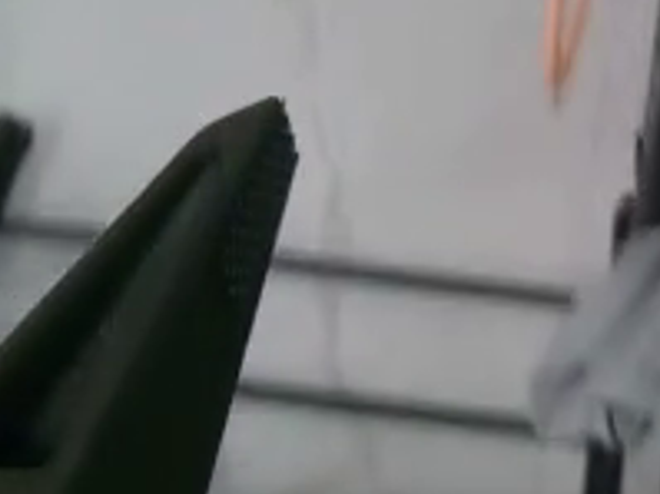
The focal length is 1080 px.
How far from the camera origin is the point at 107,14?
4.603ft

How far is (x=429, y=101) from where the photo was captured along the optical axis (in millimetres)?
1282

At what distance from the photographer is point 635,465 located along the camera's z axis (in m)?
1.07

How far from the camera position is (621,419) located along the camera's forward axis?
664 mm

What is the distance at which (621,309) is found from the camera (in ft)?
2.02

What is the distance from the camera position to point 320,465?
1.15 metres

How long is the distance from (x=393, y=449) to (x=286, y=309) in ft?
0.63

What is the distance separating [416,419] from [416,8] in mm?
511

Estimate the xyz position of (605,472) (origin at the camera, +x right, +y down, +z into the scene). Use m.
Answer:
(0.271, 0.226, 1.056)

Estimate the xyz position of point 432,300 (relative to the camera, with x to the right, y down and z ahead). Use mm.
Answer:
(113, 57, 1186)

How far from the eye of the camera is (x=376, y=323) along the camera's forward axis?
1189 mm

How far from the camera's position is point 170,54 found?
1365 millimetres

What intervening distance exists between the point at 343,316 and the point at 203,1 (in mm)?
454

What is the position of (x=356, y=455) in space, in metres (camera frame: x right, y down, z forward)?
(0.032, 0.211, 1.140)

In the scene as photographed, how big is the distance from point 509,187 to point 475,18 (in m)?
0.23

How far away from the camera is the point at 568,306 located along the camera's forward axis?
115.0cm
